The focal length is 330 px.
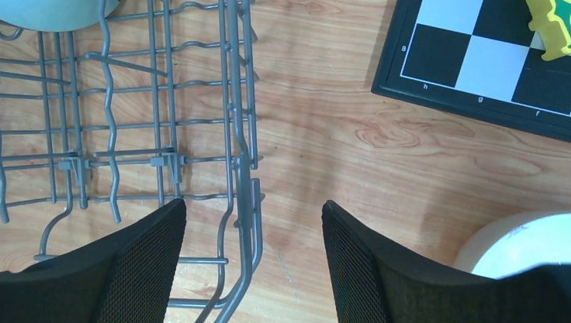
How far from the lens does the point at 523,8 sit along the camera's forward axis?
21.9 centimetres

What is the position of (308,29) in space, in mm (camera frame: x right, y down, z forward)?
(17, -99, 251)

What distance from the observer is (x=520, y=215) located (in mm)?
211

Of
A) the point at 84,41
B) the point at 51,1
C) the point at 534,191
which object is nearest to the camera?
the point at 51,1

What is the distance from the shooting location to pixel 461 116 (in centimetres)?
24.6

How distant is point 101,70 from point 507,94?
0.987 ft

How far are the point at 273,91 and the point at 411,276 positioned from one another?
20.7 centimetres

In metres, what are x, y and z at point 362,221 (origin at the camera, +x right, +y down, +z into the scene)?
(0.058, 0.045, 0.257)

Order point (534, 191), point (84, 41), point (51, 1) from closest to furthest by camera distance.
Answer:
point (51, 1) → point (534, 191) → point (84, 41)

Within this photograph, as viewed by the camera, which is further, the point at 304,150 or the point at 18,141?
the point at 18,141

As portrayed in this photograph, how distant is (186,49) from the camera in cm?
25.9

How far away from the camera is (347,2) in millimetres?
247

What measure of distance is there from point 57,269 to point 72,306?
0.011m

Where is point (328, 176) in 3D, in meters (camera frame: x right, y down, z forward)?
(0.033, 0.012, 0.257)

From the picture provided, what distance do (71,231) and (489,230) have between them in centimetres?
32.1

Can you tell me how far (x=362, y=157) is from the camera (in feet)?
0.833

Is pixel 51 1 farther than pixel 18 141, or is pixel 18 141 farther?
pixel 18 141

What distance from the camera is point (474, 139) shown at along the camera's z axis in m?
0.246

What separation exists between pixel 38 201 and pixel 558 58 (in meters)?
0.404

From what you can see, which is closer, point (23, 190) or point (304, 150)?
point (304, 150)

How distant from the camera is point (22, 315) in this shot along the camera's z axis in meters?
0.050

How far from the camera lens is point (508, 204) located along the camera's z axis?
0.811 ft

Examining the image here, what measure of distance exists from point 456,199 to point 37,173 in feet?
1.130
